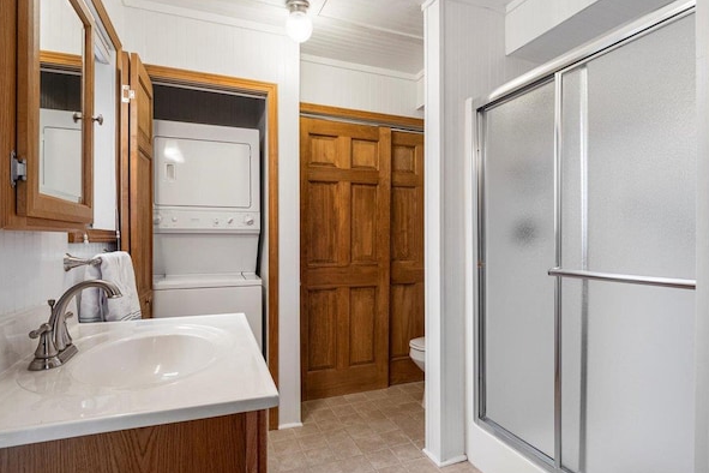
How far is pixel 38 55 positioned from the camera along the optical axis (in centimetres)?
79

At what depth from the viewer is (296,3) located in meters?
2.10

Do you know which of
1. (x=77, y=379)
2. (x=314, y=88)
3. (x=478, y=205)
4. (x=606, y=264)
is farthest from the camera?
(x=314, y=88)

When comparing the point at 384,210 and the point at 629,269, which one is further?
the point at 384,210

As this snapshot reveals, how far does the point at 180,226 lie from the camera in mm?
2487

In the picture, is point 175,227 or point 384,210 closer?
point 175,227

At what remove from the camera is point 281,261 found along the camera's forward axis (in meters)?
2.36

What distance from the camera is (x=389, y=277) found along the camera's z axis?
2.98 m

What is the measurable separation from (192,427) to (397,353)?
249 centimetres

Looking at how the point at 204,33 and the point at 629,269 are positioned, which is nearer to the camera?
the point at 629,269

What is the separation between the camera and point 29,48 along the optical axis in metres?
0.73

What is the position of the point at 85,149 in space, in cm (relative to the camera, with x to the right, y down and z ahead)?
(-78, -25, 110)

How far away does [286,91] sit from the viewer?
7.80 feet

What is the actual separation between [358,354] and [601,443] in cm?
176

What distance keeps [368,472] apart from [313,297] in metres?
1.21

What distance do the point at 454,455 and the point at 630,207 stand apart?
1.47 meters

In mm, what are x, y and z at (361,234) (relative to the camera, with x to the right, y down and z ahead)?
(54, -12, 2912)

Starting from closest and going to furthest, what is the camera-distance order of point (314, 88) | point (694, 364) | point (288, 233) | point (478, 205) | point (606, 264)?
point (694, 364)
point (606, 264)
point (478, 205)
point (288, 233)
point (314, 88)

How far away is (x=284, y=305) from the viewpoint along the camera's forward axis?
7.75 feet

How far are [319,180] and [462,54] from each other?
1.24m

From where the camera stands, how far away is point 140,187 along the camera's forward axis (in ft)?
6.20

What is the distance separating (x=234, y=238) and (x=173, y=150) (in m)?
0.69

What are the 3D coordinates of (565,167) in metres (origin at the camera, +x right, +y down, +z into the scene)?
(0.84, -0.27, 1.53)
